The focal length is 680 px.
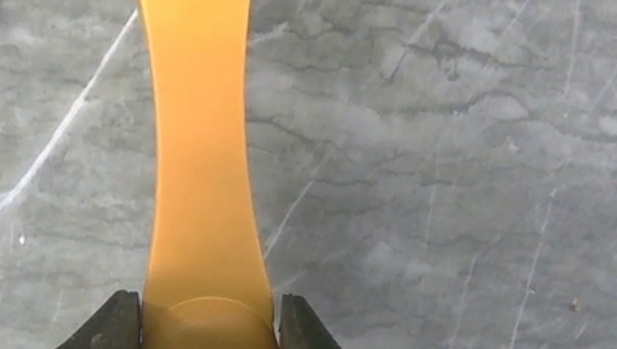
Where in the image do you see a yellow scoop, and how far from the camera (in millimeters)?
(203,164), 132 millimeters

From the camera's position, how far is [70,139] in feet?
0.675

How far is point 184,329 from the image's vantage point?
5.23 inches

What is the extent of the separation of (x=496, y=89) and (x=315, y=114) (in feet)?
0.202

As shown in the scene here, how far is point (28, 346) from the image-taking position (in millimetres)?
211

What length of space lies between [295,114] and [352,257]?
0.052 m

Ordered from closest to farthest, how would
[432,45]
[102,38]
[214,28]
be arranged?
[214,28] < [102,38] < [432,45]

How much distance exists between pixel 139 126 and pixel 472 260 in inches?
4.84

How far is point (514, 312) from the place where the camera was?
0.248 metres

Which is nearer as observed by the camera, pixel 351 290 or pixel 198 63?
pixel 198 63

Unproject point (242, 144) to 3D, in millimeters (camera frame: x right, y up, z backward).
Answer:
(-13, 6, -133)

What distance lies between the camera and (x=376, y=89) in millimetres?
225

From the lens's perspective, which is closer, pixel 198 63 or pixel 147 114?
pixel 198 63

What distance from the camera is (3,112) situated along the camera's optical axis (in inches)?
7.89

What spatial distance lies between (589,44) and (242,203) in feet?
0.514

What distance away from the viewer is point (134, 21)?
206 millimetres

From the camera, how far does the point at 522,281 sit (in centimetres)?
24.7

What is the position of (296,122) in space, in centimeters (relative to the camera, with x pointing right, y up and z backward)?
(-0.4, 1.7, -22.1)
